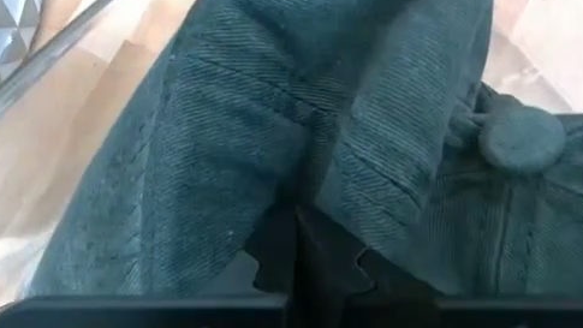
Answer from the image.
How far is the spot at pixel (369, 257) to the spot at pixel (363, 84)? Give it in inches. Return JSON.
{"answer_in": 2}
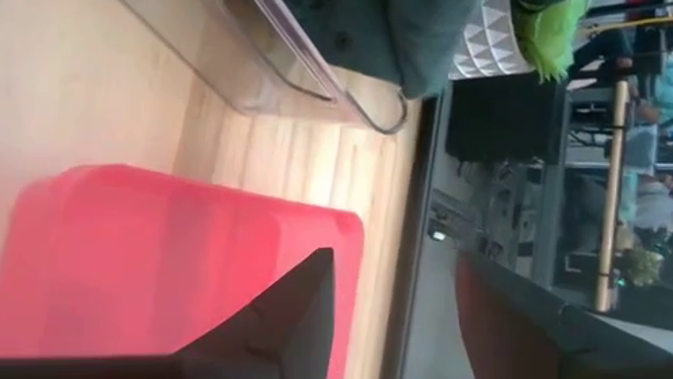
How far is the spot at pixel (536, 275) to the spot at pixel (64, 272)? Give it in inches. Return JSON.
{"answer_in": 96}
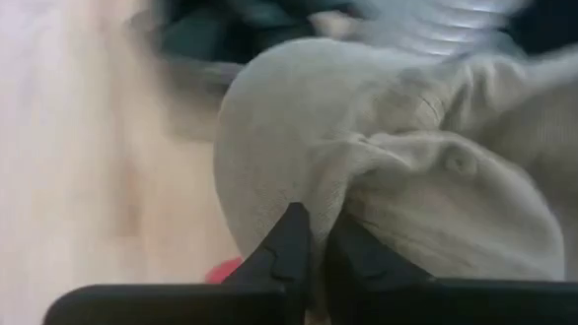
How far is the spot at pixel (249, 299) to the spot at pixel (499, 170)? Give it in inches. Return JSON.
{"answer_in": 4}
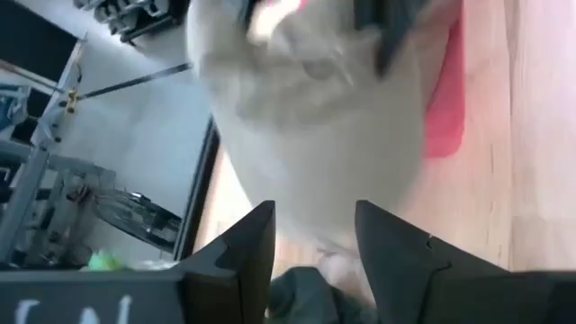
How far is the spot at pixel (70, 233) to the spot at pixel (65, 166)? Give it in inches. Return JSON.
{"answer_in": 22}
